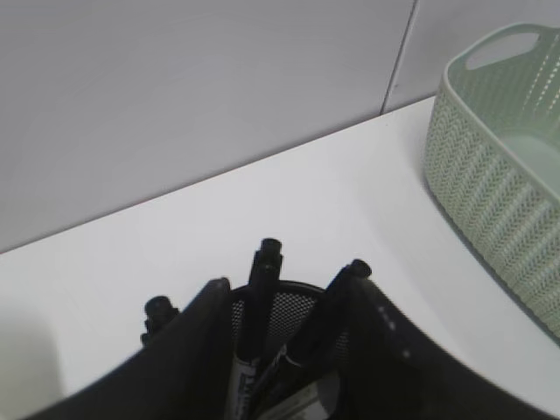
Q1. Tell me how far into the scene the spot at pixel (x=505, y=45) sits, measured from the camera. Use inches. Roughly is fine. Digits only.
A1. 12

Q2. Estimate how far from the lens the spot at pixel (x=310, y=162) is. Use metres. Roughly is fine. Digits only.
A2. 0.34

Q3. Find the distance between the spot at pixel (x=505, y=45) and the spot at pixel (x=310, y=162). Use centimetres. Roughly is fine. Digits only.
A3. 16

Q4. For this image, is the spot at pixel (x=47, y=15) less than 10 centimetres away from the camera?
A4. No

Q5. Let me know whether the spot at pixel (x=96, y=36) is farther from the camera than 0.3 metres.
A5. No

